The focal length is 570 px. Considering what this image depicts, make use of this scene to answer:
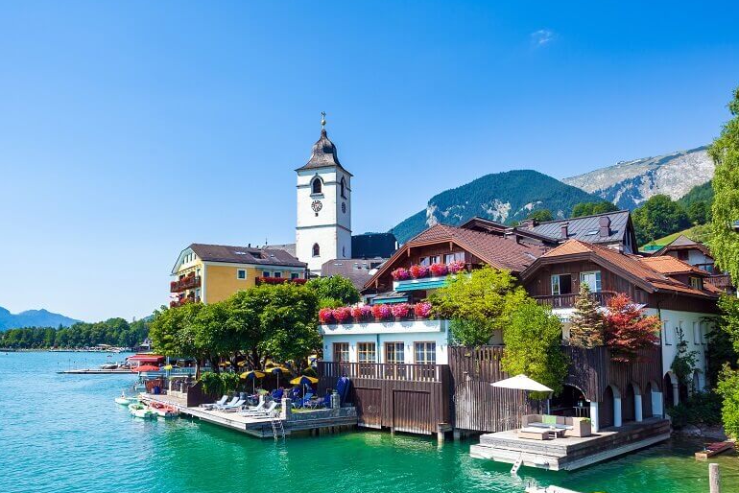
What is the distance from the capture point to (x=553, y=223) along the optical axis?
182 ft

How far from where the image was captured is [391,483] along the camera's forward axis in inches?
863

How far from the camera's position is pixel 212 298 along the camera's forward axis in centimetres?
6403

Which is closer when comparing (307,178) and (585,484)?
(585,484)

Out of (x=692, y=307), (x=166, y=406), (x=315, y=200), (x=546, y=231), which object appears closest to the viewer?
(x=692, y=307)

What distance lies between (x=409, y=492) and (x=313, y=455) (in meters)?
8.06

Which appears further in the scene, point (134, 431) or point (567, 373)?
point (134, 431)

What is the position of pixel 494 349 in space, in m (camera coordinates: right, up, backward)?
(6.16, -5.17, -28.27)

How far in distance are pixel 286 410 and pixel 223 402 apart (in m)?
7.64

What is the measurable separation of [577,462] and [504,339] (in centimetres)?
710

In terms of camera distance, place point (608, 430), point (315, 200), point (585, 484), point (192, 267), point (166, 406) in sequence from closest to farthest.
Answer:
point (585, 484), point (608, 430), point (166, 406), point (192, 267), point (315, 200)

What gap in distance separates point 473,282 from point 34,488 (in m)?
22.8

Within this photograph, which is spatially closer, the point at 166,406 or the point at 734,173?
the point at 734,173

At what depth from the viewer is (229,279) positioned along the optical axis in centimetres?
6560

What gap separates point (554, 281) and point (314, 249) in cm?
5072

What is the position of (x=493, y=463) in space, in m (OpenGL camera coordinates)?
(5.45, -9.63, -24.86)

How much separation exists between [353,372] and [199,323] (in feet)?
44.3

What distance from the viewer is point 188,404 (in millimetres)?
40083

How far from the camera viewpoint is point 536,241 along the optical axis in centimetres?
4407

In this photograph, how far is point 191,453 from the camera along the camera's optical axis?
92.9ft

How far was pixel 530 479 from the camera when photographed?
20.0 metres

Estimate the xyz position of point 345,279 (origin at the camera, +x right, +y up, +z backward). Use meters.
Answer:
(-2.52, -3.38, -56.15)

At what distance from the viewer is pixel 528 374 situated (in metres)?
25.5
